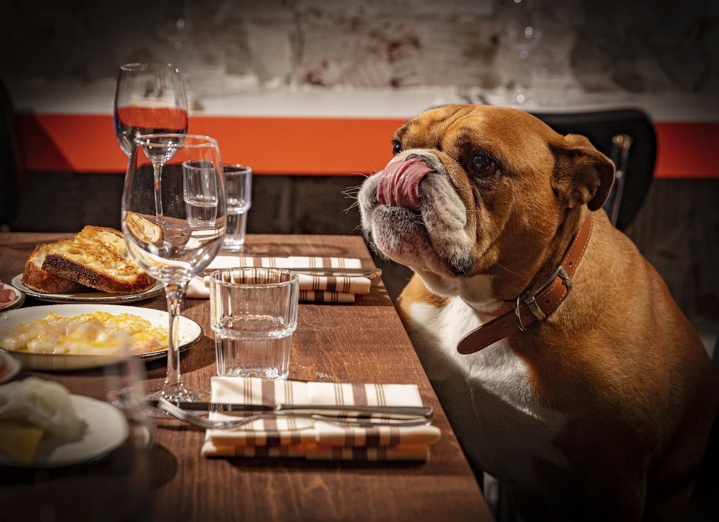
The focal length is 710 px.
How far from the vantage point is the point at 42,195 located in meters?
3.05

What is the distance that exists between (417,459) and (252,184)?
8.62 ft

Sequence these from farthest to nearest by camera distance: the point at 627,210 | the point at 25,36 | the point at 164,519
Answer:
the point at 25,36 → the point at 627,210 → the point at 164,519

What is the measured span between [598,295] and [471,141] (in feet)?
1.18

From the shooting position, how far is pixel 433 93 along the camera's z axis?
10.5 feet

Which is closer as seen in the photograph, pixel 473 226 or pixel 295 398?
pixel 295 398

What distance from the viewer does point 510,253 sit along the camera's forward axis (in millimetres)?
1273

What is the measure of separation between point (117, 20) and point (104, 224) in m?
0.88

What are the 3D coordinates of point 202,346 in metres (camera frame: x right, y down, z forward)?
(-0.22, 0.12, 1.00)

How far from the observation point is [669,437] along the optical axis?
1332 mm

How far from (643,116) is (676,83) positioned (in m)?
1.53

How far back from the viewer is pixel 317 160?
10.2ft

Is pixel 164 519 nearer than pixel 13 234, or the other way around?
pixel 164 519

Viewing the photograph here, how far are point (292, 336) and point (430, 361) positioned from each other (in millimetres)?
473

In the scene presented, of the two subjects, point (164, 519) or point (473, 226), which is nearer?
point (164, 519)

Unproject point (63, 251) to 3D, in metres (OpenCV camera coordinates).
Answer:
(-0.50, -0.02, 1.20)

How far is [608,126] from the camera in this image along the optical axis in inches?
81.0

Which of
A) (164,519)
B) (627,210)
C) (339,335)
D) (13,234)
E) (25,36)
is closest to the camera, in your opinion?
(164,519)

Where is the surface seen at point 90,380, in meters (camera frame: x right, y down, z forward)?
(-0.17, 0.08, 0.46)

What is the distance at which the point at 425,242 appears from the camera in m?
1.20

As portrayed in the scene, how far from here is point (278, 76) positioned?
10.2 ft

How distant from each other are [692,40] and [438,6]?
1.25 metres

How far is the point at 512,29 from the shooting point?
10.5 feet
